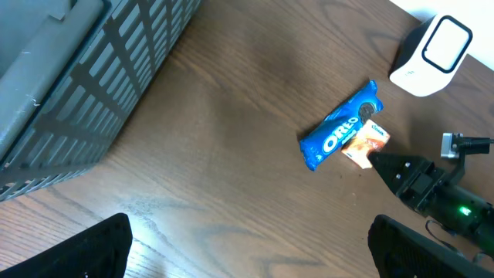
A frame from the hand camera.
Along the approach direction, how far is the blue packet at x=342, y=123 past the fingertips in metres?
Answer:
That'd be 0.310 m.
Q: lateral offset of the blue packet at x=342, y=123 from the end effector's fingertips. Use metres.
Answer:
Roughly 0.154 m to the right.
